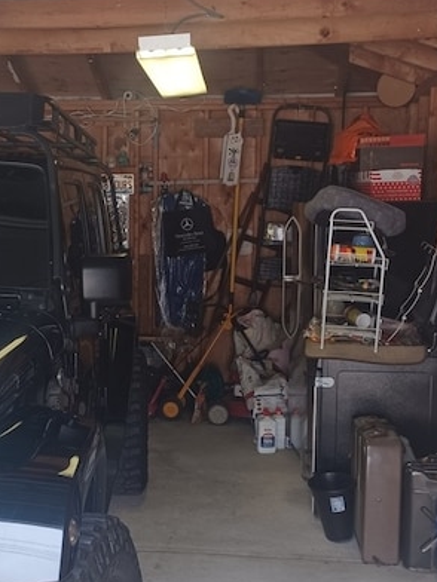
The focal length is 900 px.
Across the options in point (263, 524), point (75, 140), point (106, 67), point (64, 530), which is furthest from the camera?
point (106, 67)

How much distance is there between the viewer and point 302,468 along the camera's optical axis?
5760 millimetres

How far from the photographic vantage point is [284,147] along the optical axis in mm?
7734

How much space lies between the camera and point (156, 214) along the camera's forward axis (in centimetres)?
785

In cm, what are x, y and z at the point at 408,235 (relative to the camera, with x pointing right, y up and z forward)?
(113, 32, 556)

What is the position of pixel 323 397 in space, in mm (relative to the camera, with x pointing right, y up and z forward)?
(576, -591, 4983)

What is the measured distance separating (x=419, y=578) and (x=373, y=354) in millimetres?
1304

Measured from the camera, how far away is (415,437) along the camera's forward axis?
494cm

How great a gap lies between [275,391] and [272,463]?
1.99 ft

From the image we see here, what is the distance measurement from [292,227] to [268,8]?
2614 millimetres

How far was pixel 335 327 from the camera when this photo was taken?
5.20 metres

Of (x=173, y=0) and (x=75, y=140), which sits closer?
(x=75, y=140)

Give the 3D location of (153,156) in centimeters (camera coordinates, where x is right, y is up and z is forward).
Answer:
(-58, 118, 810)

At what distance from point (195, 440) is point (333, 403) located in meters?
1.85

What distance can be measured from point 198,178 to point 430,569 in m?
4.73

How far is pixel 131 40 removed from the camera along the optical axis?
17.3 feet

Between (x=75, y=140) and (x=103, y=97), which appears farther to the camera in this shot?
(x=103, y=97)

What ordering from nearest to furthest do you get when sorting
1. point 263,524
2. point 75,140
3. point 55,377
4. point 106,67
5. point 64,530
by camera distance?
point 64,530 < point 55,377 < point 75,140 < point 263,524 < point 106,67

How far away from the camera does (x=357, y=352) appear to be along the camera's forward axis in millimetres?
4941

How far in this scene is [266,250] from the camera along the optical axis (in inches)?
314

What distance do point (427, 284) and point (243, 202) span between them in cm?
303

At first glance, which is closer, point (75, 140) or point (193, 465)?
point (75, 140)

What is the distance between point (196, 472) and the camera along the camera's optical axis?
5667mm
